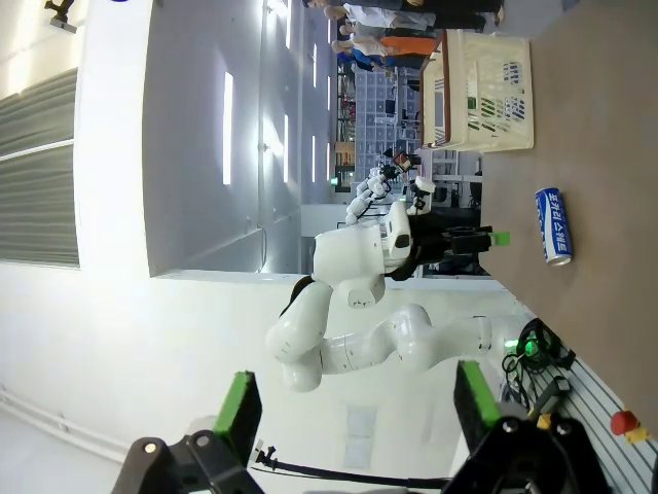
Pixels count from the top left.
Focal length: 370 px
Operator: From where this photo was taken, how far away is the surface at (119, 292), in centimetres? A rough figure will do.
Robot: It's 181 cm away.
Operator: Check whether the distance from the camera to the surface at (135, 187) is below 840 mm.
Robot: no
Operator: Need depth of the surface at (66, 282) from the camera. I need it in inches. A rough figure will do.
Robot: 75 in.
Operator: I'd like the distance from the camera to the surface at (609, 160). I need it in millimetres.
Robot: 405 mm, roughly.
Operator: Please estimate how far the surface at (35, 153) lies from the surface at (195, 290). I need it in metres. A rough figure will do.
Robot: About 1.62 m.
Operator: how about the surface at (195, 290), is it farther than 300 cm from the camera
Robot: no
